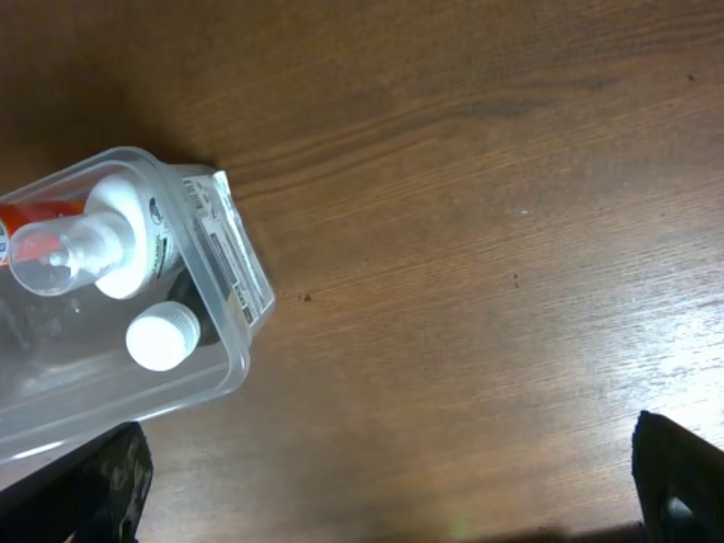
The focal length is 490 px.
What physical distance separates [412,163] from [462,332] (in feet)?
0.390

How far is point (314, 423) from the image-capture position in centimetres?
36.8

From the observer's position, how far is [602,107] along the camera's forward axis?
0.946 feet

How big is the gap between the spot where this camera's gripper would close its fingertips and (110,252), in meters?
0.178

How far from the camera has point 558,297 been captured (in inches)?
12.63

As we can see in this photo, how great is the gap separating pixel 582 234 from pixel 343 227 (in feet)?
0.507

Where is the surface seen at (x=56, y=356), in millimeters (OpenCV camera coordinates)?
(-237, 66, 381)

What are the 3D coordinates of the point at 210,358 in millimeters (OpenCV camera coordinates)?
(-84, 48, 274)

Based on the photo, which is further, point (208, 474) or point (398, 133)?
point (208, 474)

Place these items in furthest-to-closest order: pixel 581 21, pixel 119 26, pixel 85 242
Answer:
pixel 119 26
pixel 581 21
pixel 85 242

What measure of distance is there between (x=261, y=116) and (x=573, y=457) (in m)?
0.321

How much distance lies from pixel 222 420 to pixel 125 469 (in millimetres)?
308

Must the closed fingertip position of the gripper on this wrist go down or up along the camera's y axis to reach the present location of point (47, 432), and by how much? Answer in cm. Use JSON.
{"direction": "down", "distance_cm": 6.6}

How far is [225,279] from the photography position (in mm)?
258

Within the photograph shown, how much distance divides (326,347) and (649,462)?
0.902 feet

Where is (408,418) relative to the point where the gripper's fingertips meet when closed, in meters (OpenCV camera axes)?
(0.032, 0.073, 0.263)

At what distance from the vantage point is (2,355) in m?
0.387

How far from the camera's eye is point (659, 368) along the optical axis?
0.324 m

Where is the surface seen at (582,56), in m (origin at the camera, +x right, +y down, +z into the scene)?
(0.130, -0.127, 0.283)

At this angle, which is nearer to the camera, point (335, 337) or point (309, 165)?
point (309, 165)

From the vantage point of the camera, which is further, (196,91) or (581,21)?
(196,91)

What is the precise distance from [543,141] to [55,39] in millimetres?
321

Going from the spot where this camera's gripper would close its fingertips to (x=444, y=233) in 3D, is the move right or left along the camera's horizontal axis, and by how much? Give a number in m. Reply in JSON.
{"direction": "right", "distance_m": 0.052}

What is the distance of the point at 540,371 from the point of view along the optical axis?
33.5 centimetres

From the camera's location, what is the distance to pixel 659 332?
0.318m

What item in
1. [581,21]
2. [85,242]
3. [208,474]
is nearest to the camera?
[85,242]

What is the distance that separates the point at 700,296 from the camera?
12.15 inches
